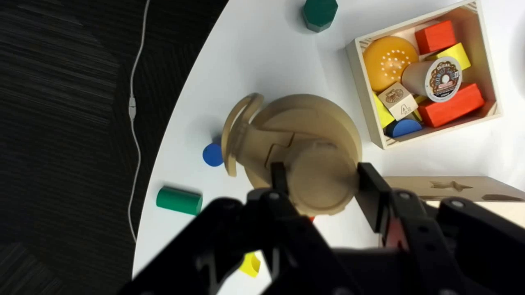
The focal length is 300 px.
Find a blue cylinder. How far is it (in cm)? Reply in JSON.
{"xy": [212, 155], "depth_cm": 36.5}
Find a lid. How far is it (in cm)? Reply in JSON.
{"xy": [321, 180], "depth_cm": 15.9}
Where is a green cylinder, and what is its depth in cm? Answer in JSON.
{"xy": [179, 200], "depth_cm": 41.5}
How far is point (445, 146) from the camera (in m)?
0.402
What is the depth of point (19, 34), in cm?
106.3
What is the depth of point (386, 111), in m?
0.360
